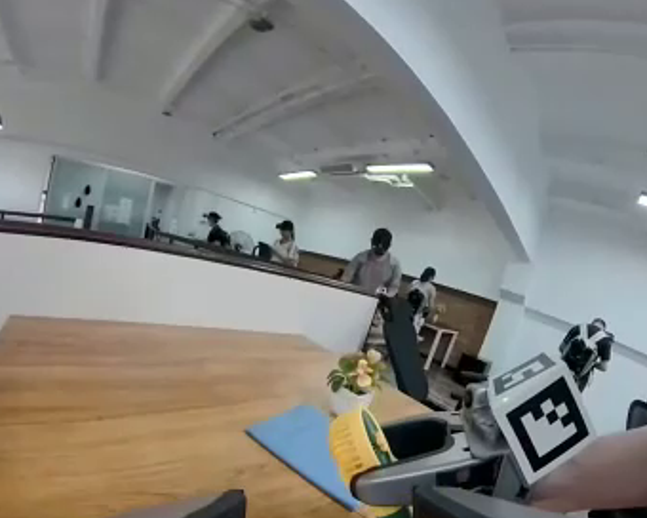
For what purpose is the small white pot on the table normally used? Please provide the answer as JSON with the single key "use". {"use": "holding a plant or flowers"}
Is the spot at pixel (448,307) further back in the scene than the spot at pixel (292,383)? Answer yes or no. Yes
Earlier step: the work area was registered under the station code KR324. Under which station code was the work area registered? KR324
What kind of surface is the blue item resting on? A wooden tabletop
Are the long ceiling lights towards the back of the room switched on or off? Switched on
What's the depth to the spot seen at (358,435)? Roughly is fine. 0.2 metres
